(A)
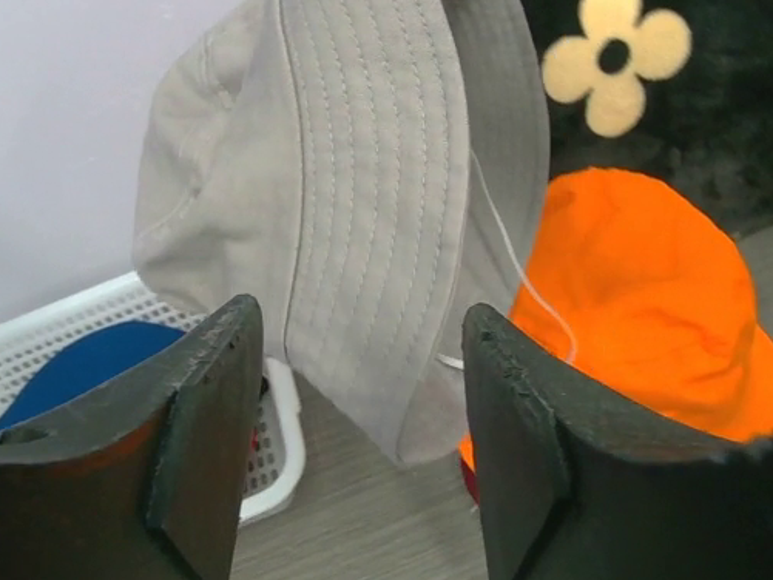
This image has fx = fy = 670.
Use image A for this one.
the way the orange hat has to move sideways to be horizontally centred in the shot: left.
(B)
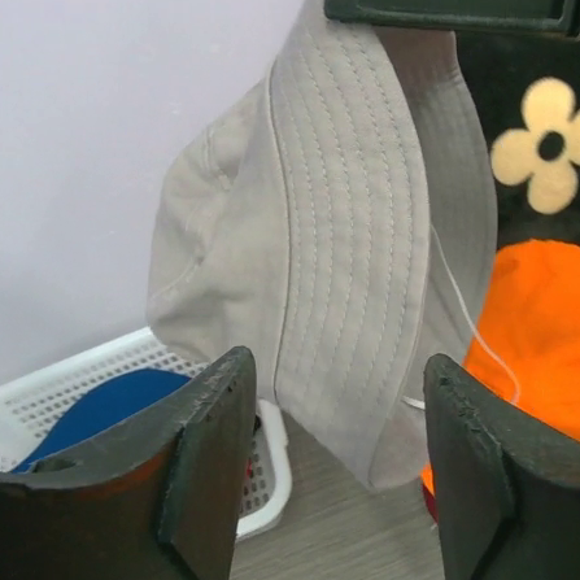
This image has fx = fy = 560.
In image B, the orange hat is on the right.
